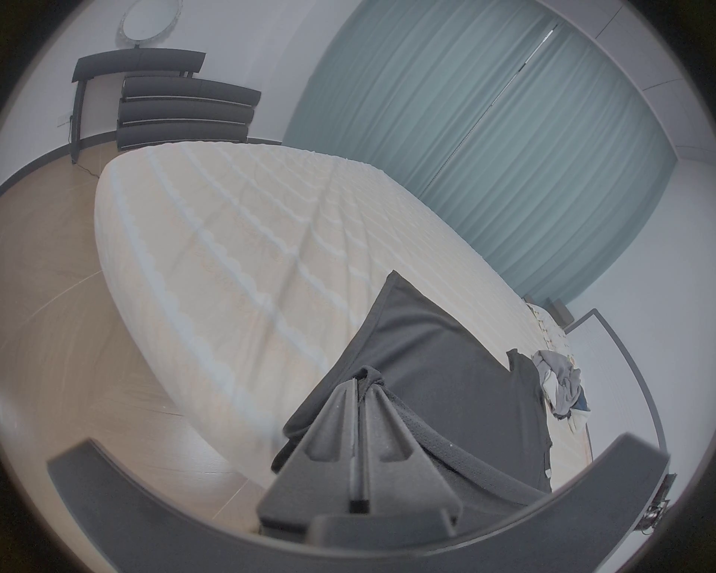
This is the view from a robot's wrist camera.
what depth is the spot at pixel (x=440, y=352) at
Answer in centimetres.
28.3 cm
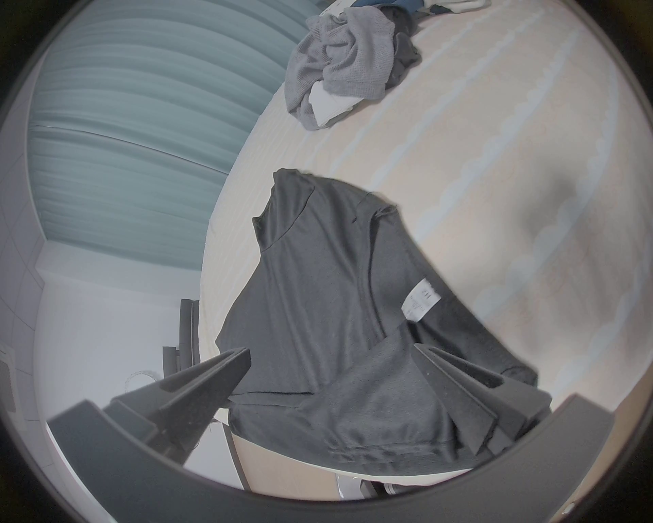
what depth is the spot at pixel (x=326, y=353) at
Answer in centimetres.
17.8 cm
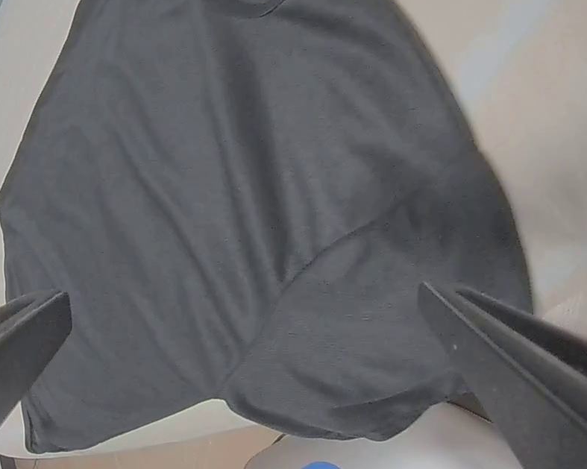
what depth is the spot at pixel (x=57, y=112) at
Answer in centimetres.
40.6 cm
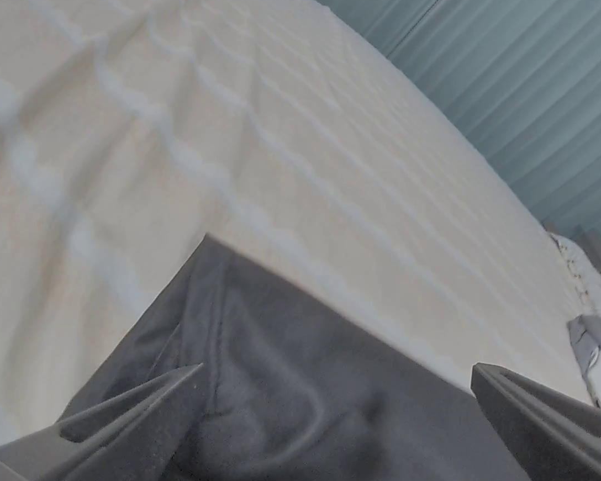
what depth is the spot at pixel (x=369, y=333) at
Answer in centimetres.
16.1 cm
